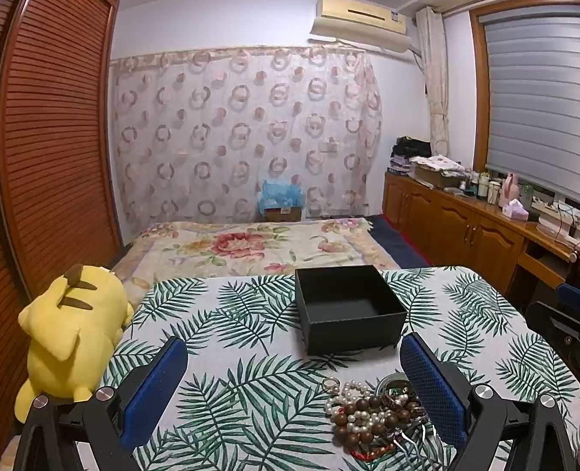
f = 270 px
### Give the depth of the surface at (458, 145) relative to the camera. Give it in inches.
72.1 in

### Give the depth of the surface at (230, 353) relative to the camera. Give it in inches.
12.1 in

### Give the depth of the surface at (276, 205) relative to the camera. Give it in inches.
82.9 in

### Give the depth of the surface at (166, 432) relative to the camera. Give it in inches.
7.6 in

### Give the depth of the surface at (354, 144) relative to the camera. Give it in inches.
86.1 in

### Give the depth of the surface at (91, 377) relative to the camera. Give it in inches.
15.2 in

